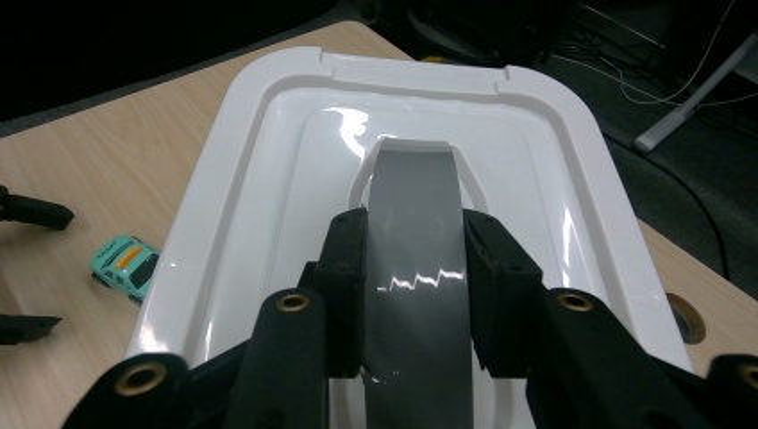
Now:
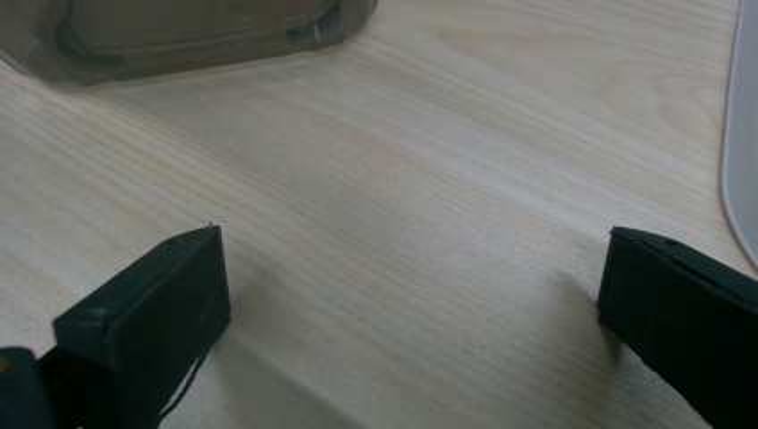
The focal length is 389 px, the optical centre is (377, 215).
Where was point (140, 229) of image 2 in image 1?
out of view
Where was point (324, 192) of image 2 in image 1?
out of view
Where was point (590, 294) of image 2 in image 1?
out of view
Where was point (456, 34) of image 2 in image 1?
out of view
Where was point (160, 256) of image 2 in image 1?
on the gripper
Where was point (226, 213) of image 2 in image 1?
out of view
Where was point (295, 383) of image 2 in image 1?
out of view
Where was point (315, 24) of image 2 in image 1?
out of view
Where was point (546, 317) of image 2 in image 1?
out of view
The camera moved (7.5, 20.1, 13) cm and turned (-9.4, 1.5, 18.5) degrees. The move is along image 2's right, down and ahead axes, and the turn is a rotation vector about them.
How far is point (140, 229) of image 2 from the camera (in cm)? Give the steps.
Match in image 1: out of view, so can't triangulate
Depth by eye ≈ 10.6 cm
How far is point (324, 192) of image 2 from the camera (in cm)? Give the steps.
Match in image 1: out of view, so can't triangulate
Depth by eye ≈ 11.2 cm
